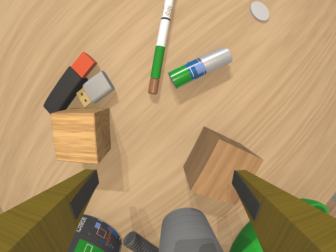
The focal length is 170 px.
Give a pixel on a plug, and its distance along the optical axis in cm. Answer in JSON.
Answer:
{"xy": [95, 88], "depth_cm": 12.2}

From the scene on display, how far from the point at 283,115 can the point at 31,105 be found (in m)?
0.25

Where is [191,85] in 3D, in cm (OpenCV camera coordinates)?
(1.9, -3.3, 13.5)

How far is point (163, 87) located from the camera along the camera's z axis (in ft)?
0.44

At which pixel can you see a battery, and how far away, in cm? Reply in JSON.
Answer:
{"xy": [200, 67], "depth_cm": 11.9}

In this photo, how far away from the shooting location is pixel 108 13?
119 millimetres

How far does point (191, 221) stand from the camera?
0.445ft

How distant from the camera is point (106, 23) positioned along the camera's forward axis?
0.399 feet

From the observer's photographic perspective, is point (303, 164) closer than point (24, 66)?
No

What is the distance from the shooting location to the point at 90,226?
0.457ft

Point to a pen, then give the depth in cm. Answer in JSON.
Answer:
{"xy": [160, 47], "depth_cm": 12.1}

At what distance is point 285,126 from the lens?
0.15 metres

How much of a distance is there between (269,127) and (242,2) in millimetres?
121

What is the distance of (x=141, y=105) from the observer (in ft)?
0.45

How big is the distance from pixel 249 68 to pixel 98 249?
210mm

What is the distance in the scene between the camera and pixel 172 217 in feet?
0.48

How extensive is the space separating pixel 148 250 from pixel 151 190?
69 millimetres

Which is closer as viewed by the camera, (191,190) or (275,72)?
(191,190)

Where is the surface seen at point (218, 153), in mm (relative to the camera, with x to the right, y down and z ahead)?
(32, 18, 105)

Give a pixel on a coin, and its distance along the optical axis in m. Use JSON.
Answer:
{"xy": [259, 11], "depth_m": 0.121}

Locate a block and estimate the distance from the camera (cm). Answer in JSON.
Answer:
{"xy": [218, 165], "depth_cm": 10.7}

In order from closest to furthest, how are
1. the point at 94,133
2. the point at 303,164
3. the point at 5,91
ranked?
1. the point at 94,133
2. the point at 5,91
3. the point at 303,164

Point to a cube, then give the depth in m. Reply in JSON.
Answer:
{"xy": [81, 134], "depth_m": 0.104}
